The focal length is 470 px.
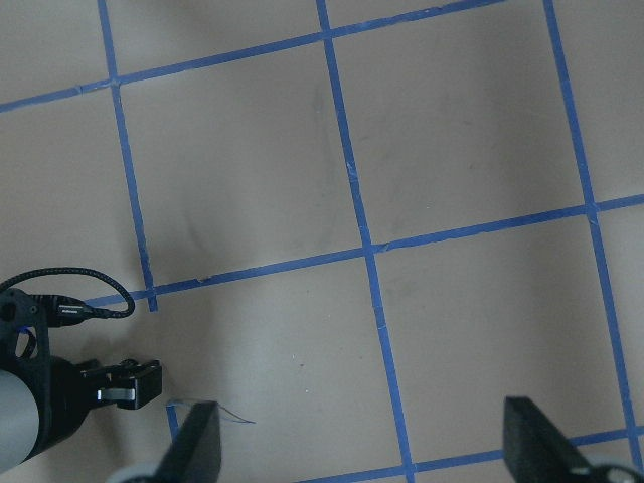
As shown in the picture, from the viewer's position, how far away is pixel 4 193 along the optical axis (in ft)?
1.747

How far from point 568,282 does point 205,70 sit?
0.453 meters

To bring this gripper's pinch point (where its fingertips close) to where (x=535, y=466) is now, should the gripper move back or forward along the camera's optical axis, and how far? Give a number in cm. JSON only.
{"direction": "back", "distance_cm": 3.7}

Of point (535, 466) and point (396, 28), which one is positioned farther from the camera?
point (396, 28)

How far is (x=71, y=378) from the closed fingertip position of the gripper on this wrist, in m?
0.326

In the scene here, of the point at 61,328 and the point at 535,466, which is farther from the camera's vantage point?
the point at 61,328

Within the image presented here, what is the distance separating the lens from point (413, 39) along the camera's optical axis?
1.653 ft

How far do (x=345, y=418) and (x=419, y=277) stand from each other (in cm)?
17.3

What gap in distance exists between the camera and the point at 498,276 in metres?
0.499

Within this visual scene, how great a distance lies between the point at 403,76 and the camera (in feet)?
1.656

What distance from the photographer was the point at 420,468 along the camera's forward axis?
0.504m

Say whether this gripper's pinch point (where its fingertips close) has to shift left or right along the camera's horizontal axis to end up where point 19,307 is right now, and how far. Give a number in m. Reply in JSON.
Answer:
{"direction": "left", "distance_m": 0.250}

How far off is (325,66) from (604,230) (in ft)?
1.130

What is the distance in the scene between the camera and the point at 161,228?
52.1 cm

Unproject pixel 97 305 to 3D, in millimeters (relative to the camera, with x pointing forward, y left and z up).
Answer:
(526, 255, -72)

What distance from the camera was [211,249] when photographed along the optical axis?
518 mm

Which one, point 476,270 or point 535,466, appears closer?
point 535,466

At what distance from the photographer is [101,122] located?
52.5cm

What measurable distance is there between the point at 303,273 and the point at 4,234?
13.62 inches

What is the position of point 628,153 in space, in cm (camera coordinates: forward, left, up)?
(49.1, -32.1, 9.3)

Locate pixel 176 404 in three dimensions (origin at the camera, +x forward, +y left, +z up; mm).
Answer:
(521, 164, -181)

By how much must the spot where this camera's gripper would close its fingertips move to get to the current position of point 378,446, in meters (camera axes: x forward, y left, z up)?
(0.347, -0.047, -0.164)

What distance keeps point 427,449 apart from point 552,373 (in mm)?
156

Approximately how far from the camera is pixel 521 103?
1.631 ft

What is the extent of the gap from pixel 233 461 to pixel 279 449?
53 millimetres
